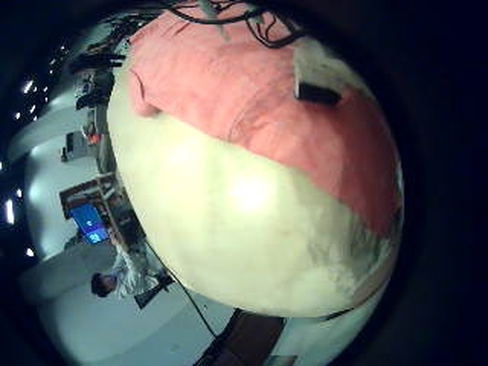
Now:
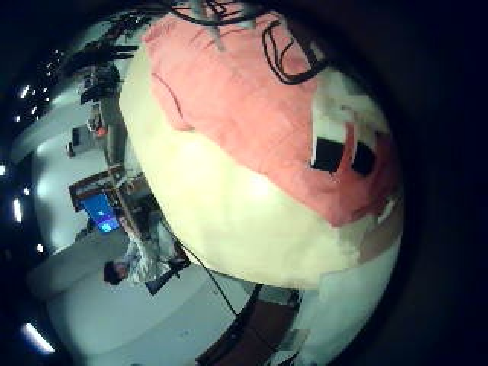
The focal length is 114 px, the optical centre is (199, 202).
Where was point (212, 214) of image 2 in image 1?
[184, 239]
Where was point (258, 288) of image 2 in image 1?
[237, 313]
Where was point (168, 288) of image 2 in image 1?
[157, 302]
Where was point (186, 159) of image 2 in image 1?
[157, 181]
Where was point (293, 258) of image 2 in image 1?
[269, 291]
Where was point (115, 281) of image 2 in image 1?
[102, 293]
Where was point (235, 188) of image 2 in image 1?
[202, 217]
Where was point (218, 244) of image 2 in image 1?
[194, 269]
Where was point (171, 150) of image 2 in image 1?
[144, 170]
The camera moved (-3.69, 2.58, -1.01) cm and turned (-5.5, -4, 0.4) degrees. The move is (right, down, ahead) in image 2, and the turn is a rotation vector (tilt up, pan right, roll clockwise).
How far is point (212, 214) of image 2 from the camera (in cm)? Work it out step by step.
Same point in image 1: (184, 239)
Lens distortion: small
Corrected for the turn = (184, 239) rotated by (5.5, 4, -0.4) degrees = (193, 227)
Parallax in x = 193 − 212 = -19 px
Pixels from centre = 193 − 199 = -6 px
Depth = (focal length × move right − pixels from centre × move ahead) ÷ parallax = (114 × (-3.69) − (-6) × (-1.01)) ÷ (-19) = (-420.66 − 6.06) ÷ (-19) = -426.72 ÷ (-19) = 22.5 cm
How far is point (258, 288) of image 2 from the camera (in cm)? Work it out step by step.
Same point in image 1: (237, 313)
Lens distortion: too large to triangulate
Depth ≈ 22.3 cm
